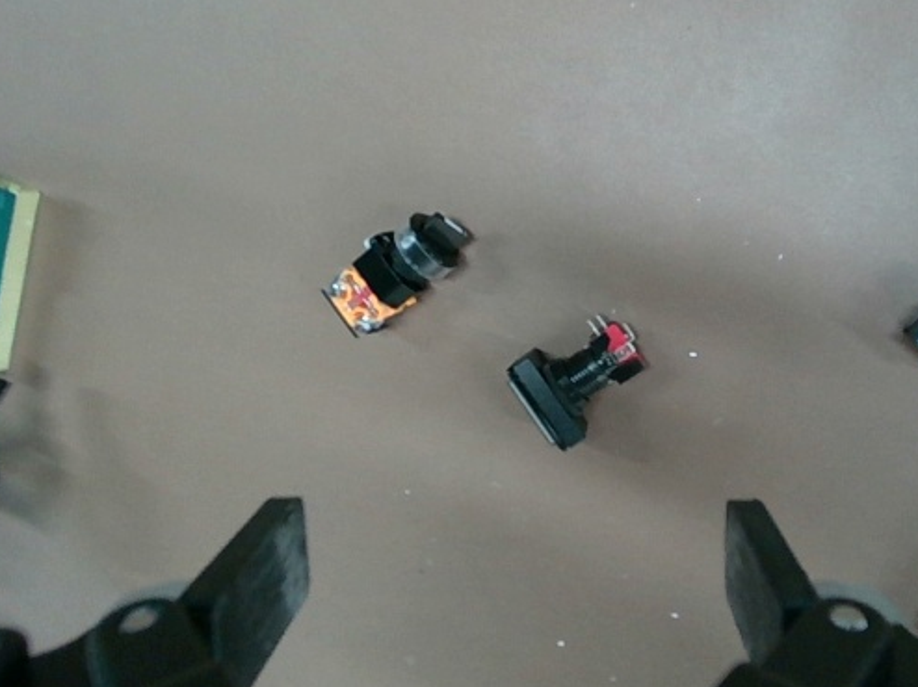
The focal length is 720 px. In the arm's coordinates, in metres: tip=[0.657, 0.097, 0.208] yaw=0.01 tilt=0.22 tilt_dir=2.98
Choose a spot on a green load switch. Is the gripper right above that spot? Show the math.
Green load switch: pixel (0, 207)
Going straight down, the gripper lands at: (622, 354)
Gap right in the picture ~ -0.368 m
Gap up in the picture ~ 0.078 m
Picture right, in the arm's axes = (cos(yaw), sin(yaw)) = (cos(0.01), sin(0.01)) = (1.000, 0.010)
Picture up, in the arm's axes = (-sin(yaw), cos(yaw)) = (-0.010, 1.000)
Move = gap right * picture right + gap up * picture up = -0.368 * (1.000, 0.010) + 0.078 * (-0.010, 1.000) = (-0.369, 0.074) m
Goal = tip + move = (0.657, 0.097) + (-0.369, 0.074) = (0.288, 0.171) m
Distance to move = sqrt((-0.369)**2 + 0.074**2) = 0.376 m
Lined up (within 0.02 m)? 0.376 >= 0.02, so no
